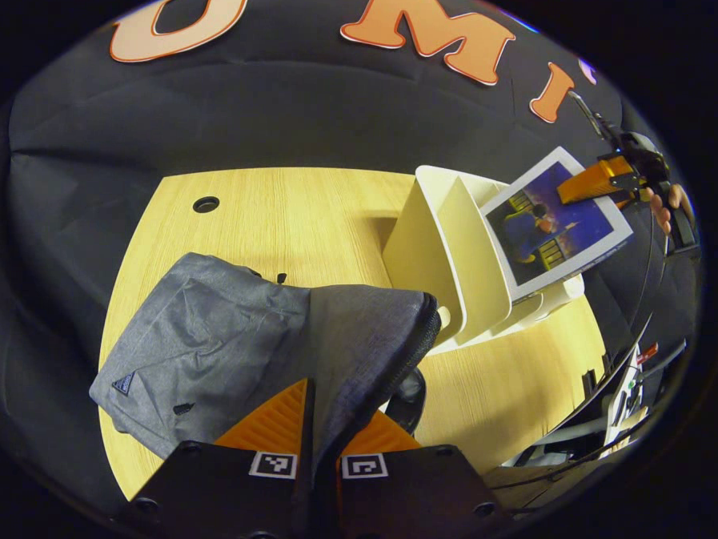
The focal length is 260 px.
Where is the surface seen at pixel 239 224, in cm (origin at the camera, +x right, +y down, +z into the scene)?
(-23.5, -10.5, 46.5)

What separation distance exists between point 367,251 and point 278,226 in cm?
18.1

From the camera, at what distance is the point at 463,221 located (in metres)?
0.38

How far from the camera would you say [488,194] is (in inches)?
15.63

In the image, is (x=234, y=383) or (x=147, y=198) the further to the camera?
(x=147, y=198)

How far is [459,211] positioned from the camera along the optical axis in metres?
0.38

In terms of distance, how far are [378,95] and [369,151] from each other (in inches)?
7.18

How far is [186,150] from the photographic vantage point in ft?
1.45

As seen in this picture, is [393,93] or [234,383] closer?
[234,383]

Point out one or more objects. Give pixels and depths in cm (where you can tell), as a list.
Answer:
- wooden table [285, 221]: 49.3 cm
- white bookshelf [445, 253]: 29.9 cm
- grey schoolbag [205, 341]: 27.5 cm
- book [557, 226]

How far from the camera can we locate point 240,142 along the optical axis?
1.568ft

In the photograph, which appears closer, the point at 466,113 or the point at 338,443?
the point at 338,443

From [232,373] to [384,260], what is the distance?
34.3 centimetres

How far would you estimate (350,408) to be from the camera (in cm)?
9.5

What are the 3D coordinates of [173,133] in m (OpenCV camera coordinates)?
(-0.389, -0.357, 0.379)

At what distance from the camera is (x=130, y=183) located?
44.5cm

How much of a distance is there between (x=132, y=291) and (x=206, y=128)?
0.42m

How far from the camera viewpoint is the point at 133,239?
15.22 inches
